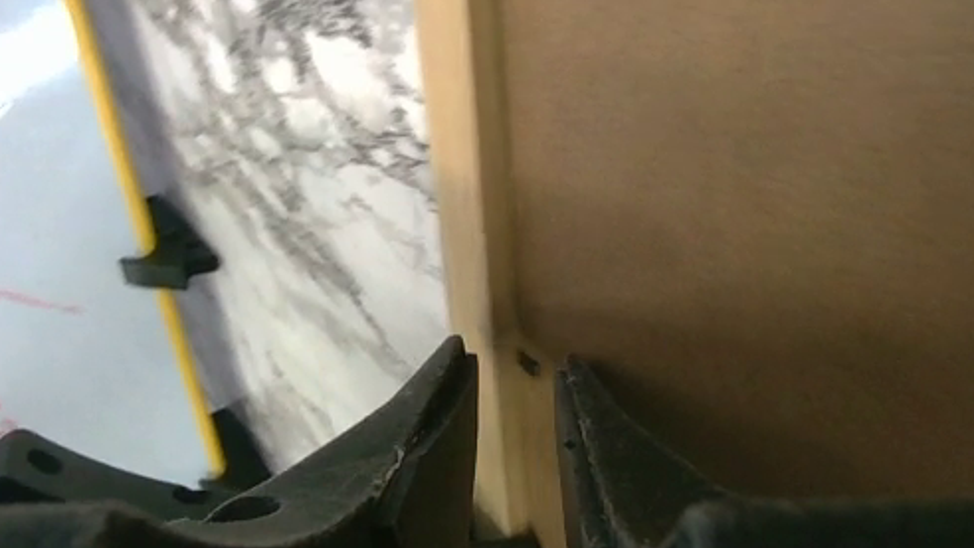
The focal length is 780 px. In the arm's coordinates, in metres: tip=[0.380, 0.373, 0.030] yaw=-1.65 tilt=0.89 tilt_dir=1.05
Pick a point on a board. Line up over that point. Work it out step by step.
Board: at (28, 329)
Spot straight below the gripper: (553, 352)
Offset right in the picture ~ -0.303 m
Offset up in the picture ~ -0.115 m (as if seen from straight overhead; perspective puts the point's pixel above the landing spot)
Picture right, in the arm's axes = (cos(yaw), sin(yaw)) = (cos(-1.65), sin(-1.65)) = (-0.079, -0.997)
Picture up, in the arm's axes = (-sin(yaw), cos(yaw)) = (0.997, -0.079)
Move = offset right * picture right + offset up * picture up = -0.303 * (-0.079, -0.997) + (-0.115) * (0.997, -0.079) = (-0.091, 0.311) m
Target = tip + move = (0.380, 0.373) + (-0.091, 0.311) = (0.289, 0.684) m
Distance to move = sqrt((-0.091)**2 + 0.311**2) = 0.324 m
Lined up before the move (within 0.02 m)? 0.324 >= 0.02, so no
